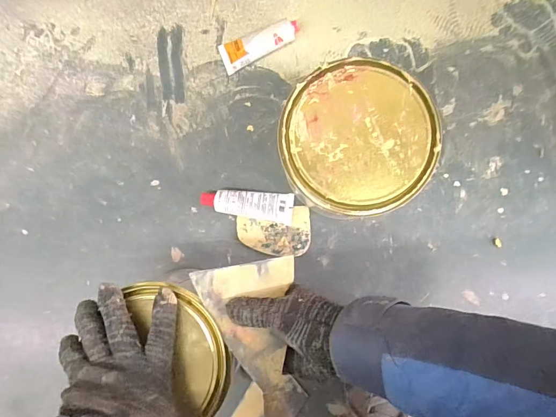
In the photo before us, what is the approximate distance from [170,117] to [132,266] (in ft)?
0.703

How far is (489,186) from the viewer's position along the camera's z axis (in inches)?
20.04

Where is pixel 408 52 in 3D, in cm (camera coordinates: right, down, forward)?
(18.0, -21.4, 52.3)

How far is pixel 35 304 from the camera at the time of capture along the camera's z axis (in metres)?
0.536

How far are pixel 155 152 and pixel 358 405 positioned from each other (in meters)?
0.418

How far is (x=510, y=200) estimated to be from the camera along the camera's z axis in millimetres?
504

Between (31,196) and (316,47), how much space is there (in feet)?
1.497

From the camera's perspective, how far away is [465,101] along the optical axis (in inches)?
20.35

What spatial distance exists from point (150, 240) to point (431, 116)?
0.387m

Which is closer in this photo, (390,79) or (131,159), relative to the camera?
(390,79)

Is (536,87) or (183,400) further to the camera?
(536,87)

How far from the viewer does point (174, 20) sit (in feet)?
1.779

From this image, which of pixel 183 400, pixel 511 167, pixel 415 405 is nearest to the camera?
pixel 415 405

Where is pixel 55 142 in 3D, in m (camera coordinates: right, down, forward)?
(-0.319, -0.095, 0.544)

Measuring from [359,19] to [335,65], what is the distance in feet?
0.611

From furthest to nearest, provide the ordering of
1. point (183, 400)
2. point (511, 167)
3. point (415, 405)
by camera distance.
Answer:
point (511, 167) > point (183, 400) > point (415, 405)

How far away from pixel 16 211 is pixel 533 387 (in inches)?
24.58

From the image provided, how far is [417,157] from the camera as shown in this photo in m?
0.382

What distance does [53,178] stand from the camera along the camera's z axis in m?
0.541

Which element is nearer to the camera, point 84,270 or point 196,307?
point 196,307

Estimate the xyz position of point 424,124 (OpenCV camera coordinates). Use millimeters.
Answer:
(148, -84, 383)

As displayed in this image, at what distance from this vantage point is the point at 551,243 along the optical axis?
501 millimetres

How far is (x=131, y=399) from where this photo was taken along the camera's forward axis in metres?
0.318
